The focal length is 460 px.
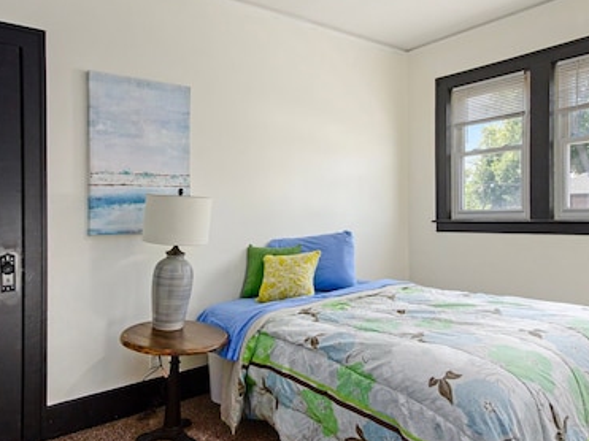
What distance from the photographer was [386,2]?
339 centimetres

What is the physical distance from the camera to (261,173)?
134 inches

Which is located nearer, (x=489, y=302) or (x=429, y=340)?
(x=429, y=340)

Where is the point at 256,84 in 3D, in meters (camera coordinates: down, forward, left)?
(-1.02, 3.35, 0.29)

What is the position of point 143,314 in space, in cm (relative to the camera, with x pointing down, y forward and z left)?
(57, 282, 93)

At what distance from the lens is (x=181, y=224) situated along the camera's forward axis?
2395 millimetres

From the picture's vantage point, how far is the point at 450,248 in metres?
4.27

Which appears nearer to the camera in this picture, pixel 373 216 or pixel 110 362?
pixel 110 362

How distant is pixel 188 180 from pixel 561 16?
303 cm

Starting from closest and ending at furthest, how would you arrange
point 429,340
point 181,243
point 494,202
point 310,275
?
point 429,340
point 181,243
point 310,275
point 494,202

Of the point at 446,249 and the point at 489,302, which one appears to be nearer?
the point at 489,302

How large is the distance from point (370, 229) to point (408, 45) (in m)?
1.80

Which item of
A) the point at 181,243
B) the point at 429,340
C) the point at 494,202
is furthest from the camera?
the point at 494,202

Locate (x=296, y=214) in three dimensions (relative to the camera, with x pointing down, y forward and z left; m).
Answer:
(-0.05, 3.64, 0.00)

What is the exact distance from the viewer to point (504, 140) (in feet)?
13.1

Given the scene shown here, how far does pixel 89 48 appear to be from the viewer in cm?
257

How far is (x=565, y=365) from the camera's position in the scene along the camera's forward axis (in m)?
1.88

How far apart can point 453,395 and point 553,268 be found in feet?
8.09

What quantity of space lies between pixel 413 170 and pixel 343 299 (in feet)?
6.74

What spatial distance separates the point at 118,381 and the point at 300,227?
5.57 ft

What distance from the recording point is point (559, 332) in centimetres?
212

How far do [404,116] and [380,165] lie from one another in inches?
24.5

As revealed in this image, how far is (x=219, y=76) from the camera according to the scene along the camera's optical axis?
315 centimetres
